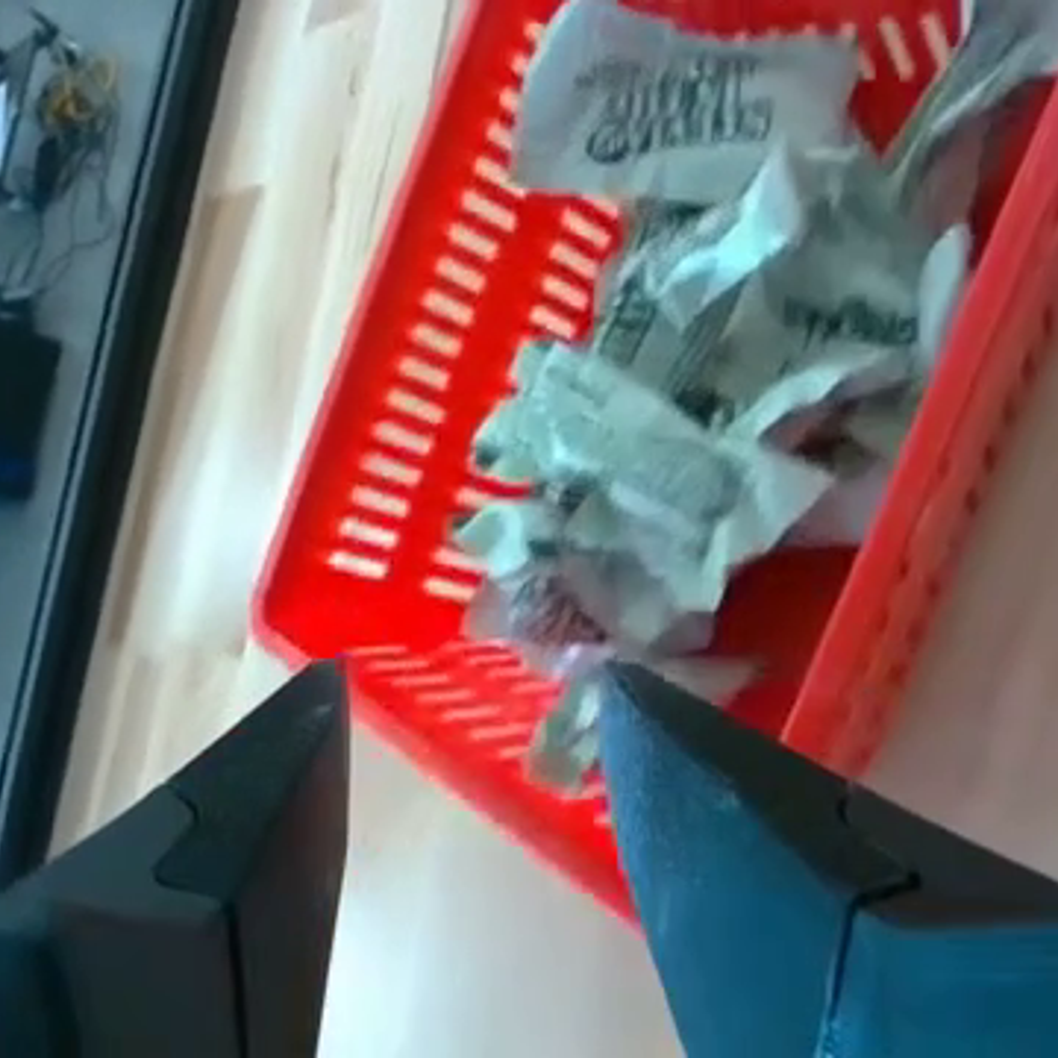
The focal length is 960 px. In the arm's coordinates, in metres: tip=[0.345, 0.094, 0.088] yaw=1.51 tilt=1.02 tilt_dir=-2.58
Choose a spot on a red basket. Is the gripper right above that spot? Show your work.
Red basket: pixel (412, 486)
Spot straight below the gripper: (781, 789)
Offset right in the picture: about -0.053 m
Offset up in the picture: about 0.064 m
Picture right, in the arm's axes = (cos(yaw), sin(yaw)) = (cos(1.51), sin(1.51)) = (0.061, 0.998)
Picture up, in the arm's axes = (-sin(yaw), cos(yaw)) = (-0.998, 0.061)
Move = offset right * picture right + offset up * picture up = -0.053 * (0.061, 0.998) + 0.064 * (-0.998, 0.061) = (-0.067, -0.049) m
Target = tip + move = (0.345, 0.094) + (-0.067, -0.049) = (0.278, 0.045) m
Length of the move = sqrt((-0.067)^2 + (-0.049)^2) = 0.083 m
Lined up (within 0.02 m)? 0.083 >= 0.02, so no
